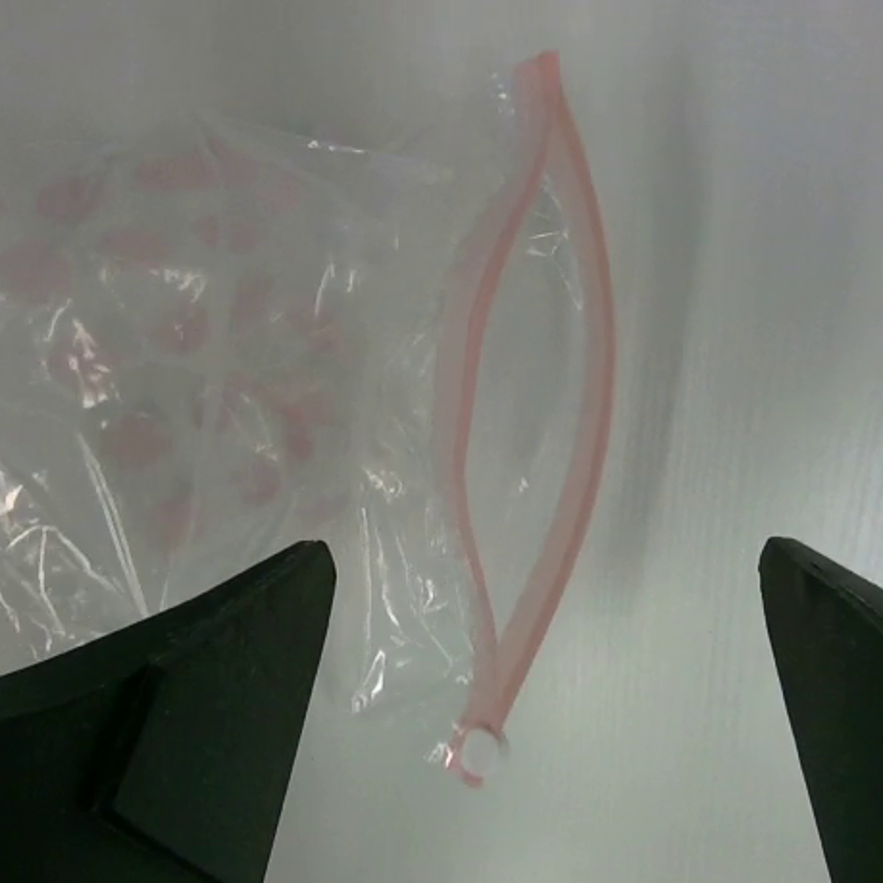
From the fingertips, the distance to the pink zip strip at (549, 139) comes to 216 millimeters.
